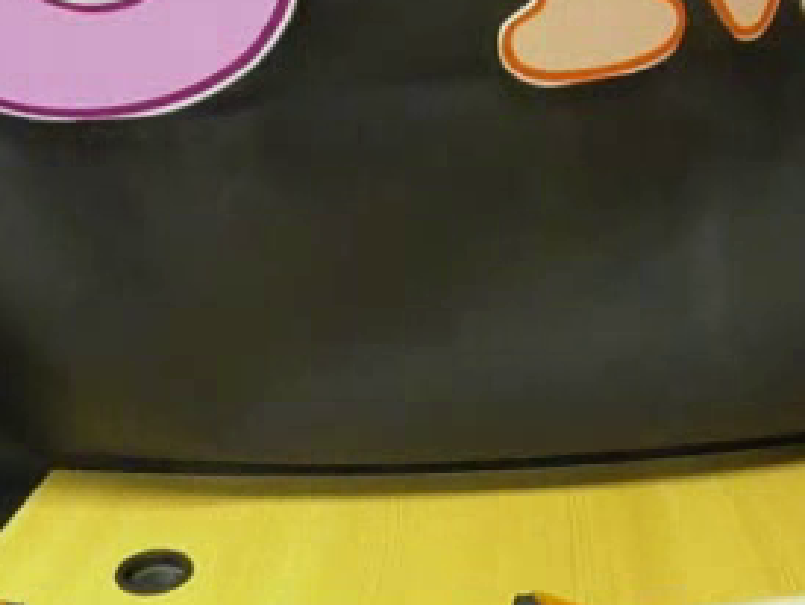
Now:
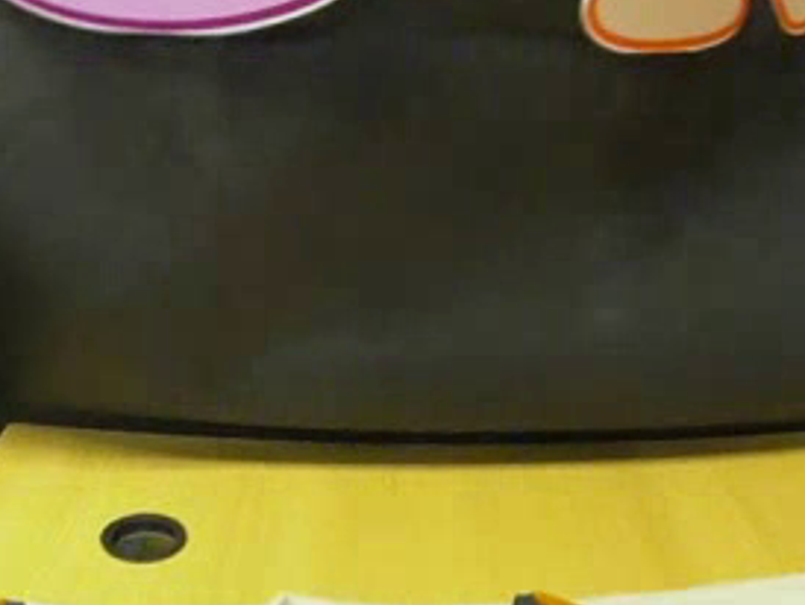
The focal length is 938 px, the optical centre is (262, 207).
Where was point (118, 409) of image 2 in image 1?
[147, 454]
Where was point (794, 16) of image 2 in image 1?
[743, 21]
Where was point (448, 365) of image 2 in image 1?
[439, 399]
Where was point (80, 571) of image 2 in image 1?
[94, 603]
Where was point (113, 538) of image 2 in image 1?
[126, 573]
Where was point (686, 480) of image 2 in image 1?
[694, 499]
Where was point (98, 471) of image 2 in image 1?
[124, 511]
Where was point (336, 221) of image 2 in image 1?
[302, 273]
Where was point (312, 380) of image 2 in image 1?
[311, 420]
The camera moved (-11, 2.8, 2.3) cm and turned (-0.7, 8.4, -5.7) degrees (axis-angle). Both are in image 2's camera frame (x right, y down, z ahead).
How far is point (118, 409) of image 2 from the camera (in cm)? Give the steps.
In image 1: (147, 454)
Lens distortion: too large to triangulate
Depth by eye ≈ 63.9 cm
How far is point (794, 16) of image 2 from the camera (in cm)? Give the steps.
In image 1: (743, 21)
Lens distortion: too large to triangulate
Depth by eye ≈ 50.8 cm
